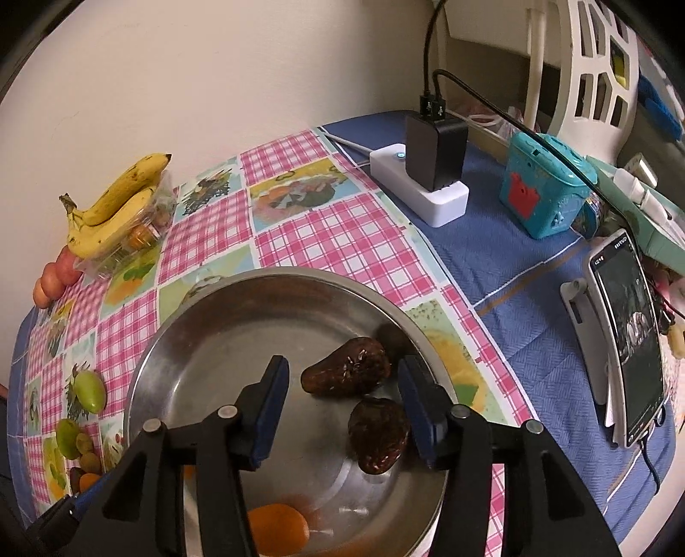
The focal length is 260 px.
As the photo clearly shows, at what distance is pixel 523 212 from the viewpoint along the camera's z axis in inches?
8.05

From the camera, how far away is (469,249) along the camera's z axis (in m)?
0.205

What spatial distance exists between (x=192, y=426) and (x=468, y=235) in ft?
0.789

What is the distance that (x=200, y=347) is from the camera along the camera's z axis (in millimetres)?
191

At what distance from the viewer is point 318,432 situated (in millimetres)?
154

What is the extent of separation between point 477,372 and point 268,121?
452 mm

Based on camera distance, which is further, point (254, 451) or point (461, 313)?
point (461, 313)

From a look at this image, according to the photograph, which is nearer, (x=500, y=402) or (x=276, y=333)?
(x=500, y=402)

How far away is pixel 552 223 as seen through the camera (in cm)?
18.5

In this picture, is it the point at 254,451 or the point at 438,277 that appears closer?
the point at 254,451

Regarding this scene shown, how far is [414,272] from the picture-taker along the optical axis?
20.3 centimetres

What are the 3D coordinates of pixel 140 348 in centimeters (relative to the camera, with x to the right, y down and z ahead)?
(-20.5, 5.5, 20.6)

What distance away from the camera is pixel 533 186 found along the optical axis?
0.177 meters

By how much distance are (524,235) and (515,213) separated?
1.12 inches

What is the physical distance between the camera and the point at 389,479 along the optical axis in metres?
0.130

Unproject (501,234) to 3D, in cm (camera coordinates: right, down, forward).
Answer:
(15.1, -5.7, 21.0)

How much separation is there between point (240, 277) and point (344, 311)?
0.271ft

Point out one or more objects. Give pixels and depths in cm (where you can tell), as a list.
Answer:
- stand (589, 333)
- plate (214, 343): 19.4 cm
- orange (278, 529)
- teal toy (544, 189): 16.5 cm
